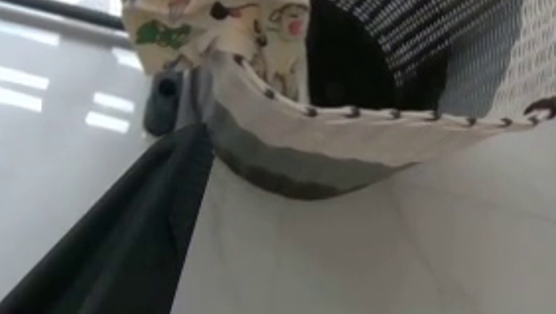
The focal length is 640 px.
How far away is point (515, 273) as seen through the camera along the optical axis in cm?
107.6

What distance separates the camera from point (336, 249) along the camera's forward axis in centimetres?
98.5

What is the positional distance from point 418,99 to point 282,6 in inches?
18.80

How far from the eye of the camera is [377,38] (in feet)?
3.552

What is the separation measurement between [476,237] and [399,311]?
199 mm

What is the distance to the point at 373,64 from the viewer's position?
107.2 cm

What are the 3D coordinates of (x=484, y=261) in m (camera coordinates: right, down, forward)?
(0.356, 0.181, 1.061)

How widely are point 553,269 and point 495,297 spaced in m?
0.143

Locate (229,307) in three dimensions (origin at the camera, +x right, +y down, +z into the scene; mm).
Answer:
(-64, 209, 918)

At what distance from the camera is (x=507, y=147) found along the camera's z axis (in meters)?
1.130

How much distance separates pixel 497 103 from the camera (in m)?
0.730

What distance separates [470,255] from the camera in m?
1.056

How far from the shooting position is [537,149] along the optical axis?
115.7 cm

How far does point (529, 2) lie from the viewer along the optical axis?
79.2 centimetres

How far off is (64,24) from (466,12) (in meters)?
0.579

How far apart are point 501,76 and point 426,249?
37.3cm

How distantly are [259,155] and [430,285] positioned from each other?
43.2cm

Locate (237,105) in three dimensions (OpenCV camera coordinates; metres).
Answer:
(-0.035, -0.048, 0.610)
